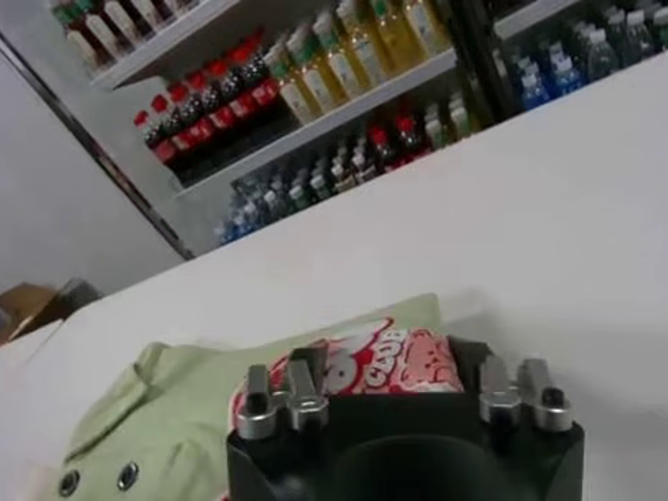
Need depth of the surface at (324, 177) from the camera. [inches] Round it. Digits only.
51

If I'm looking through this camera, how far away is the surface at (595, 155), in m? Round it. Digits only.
0.30

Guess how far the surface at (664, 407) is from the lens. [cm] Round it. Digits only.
16

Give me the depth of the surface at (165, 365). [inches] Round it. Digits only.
16

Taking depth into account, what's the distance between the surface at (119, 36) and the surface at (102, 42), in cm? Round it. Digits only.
5

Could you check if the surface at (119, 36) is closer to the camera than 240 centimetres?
Yes.

